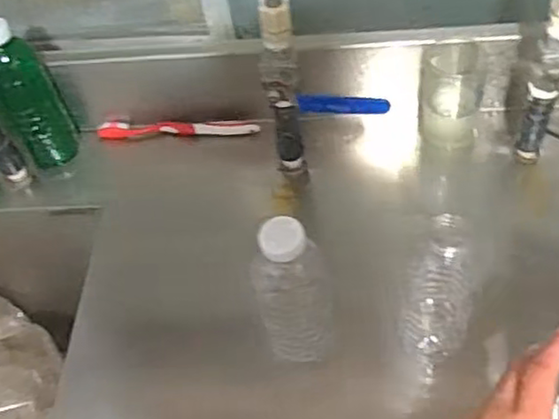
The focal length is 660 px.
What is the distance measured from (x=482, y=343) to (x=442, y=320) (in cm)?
3.9

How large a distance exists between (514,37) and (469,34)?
0.04 m

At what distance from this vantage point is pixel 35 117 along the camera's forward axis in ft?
2.35

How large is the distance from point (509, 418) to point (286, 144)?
362mm

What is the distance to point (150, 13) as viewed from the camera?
0.81 metres

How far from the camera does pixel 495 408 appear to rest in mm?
424

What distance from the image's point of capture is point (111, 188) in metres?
0.81

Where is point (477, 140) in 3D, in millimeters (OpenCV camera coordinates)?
(217, -75, 714)

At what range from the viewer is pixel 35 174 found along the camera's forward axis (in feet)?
2.51

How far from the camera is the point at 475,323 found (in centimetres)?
56.1

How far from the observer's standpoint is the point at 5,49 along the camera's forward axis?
65.4 centimetres

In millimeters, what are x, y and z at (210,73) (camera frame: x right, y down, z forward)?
(-81, -161, 777)

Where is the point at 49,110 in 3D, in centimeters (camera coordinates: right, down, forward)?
(-25.0, -10.9, 72.2)

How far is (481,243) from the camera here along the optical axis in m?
0.74

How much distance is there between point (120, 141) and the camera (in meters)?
0.78

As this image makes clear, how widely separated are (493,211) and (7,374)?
54.0 cm
